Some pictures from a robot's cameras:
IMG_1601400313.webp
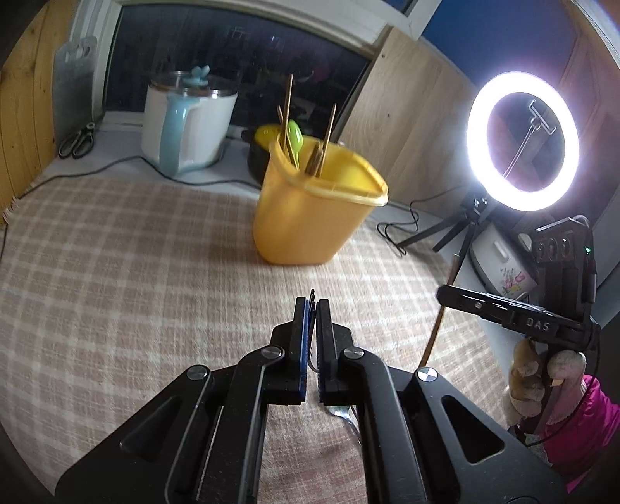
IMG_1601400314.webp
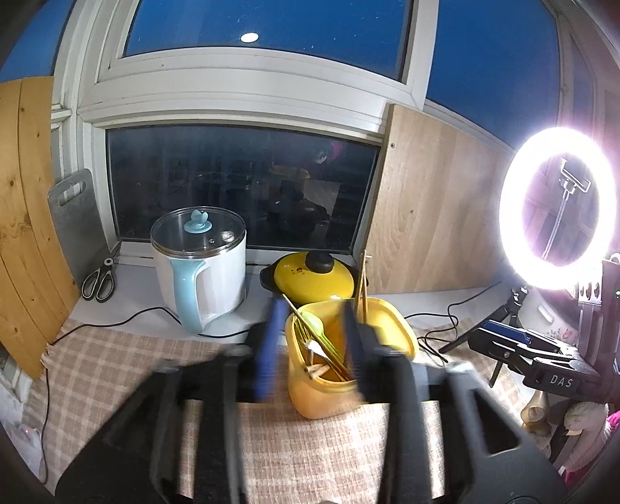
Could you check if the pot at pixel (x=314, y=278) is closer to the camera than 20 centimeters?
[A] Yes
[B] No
[B]
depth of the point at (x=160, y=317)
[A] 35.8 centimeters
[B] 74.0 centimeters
[A]
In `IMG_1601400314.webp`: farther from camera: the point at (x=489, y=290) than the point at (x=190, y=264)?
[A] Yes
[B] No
[A]
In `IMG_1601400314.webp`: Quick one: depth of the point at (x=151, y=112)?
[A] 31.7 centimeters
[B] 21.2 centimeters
[A]
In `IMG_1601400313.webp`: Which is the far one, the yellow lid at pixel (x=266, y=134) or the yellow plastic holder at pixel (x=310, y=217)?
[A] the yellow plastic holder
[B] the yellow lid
[B]
